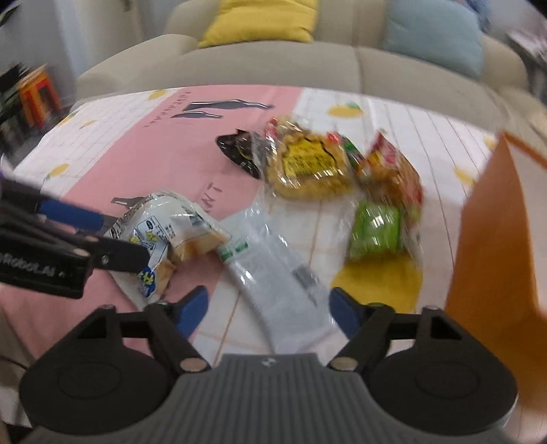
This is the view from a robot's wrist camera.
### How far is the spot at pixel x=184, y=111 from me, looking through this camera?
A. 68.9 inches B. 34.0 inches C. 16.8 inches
C. 16.8 inches

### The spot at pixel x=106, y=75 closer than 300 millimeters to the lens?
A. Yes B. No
B. No

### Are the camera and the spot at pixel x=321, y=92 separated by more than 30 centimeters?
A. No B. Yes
B. Yes

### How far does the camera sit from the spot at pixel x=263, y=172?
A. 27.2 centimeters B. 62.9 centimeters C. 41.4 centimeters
A. 27.2 centimeters

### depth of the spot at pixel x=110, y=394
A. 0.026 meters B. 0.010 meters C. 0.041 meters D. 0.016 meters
C. 0.041 meters

